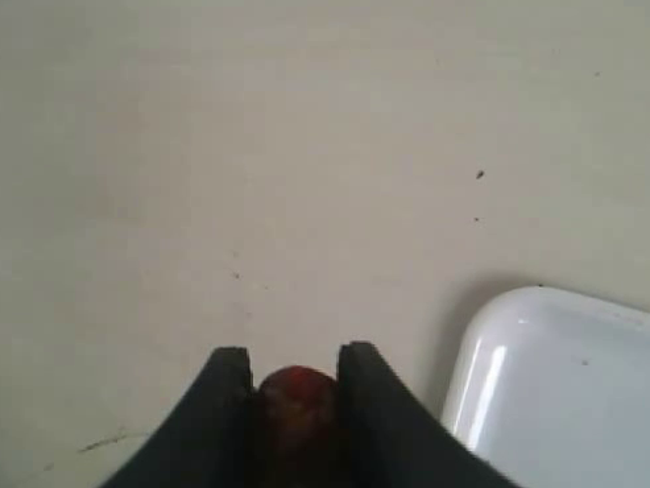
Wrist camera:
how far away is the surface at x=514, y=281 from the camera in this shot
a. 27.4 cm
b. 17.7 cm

a. 27.4 cm

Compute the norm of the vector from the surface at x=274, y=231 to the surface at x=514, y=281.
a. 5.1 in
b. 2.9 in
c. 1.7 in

a. 5.1 in

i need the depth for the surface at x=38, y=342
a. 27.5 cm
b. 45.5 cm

b. 45.5 cm

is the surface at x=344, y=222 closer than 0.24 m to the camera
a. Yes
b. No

b. No

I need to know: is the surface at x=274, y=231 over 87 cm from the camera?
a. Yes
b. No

b. No

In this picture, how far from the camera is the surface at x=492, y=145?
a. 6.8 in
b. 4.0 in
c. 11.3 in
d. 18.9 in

c. 11.3 in

